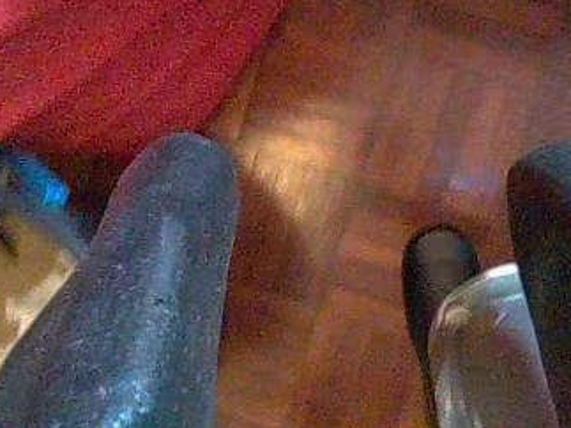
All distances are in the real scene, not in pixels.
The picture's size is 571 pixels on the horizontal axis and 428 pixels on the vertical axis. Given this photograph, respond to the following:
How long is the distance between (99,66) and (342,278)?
349 mm

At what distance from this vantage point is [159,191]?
82 mm

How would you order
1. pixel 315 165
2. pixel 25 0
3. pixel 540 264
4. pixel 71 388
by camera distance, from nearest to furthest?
pixel 71 388 < pixel 540 264 < pixel 25 0 < pixel 315 165

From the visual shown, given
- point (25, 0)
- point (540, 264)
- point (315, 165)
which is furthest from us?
point (315, 165)

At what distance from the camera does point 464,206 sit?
65.2 centimetres

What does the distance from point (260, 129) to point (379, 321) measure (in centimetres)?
20.9

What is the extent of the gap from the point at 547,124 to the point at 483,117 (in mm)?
57

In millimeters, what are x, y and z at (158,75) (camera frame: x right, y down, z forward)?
(-88, -97, 499)

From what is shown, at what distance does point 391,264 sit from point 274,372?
152mm

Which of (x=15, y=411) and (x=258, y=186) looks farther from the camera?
(x=258, y=186)

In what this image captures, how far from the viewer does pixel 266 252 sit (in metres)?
0.69

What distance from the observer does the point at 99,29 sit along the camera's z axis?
37.5 cm

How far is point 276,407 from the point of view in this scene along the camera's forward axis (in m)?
0.70

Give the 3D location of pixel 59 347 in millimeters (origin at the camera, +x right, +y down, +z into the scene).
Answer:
(-19, 11, 63)

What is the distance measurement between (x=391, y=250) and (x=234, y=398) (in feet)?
0.68

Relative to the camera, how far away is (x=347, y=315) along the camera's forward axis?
2.237 feet

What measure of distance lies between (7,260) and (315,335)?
0.28 meters

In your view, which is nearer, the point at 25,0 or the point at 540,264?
the point at 540,264

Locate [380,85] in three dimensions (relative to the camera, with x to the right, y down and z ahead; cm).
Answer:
(8.9, -11.8, 65.1)

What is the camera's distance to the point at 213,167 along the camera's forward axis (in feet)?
0.31

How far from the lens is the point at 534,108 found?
630 millimetres

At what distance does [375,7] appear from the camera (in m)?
0.64
